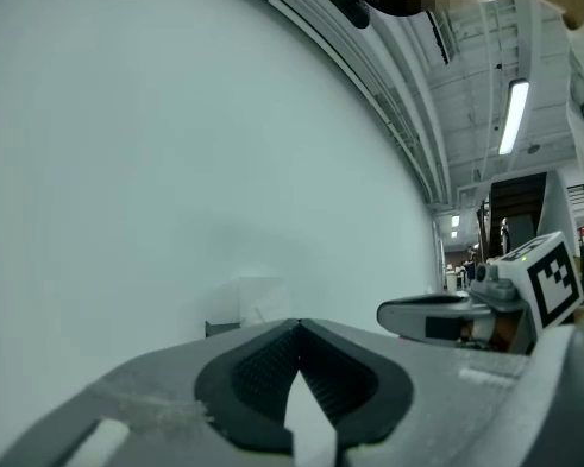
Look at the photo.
Q: Range to point (374, 221)?
1) 4987 mm 2) 2850 mm 3) 1629 mm 4) 931 mm
A: 4
Q: Point (276, 264) — depth?
1) 460 mm 2) 214 mm
A: 1
Q: whether point (236, 308) is farther from the viewer than point (364, 71)
1) Yes 2) No
A: 2
Q: How much greater is the camera distance to point (408, 115) than to point (209, 197)?
1) 4394 mm 2) 2679 mm 3) 996 mm 4) 1634 mm
A: 3
Q: Find the real distance, not the image one, between point (276, 264) and point (209, 197).
1) 493 mm 2) 230 mm
A: 2
Q: How far does point (159, 147) lie from the point of view of this shot?
1) 289 mm 2) 439 mm
A: 1
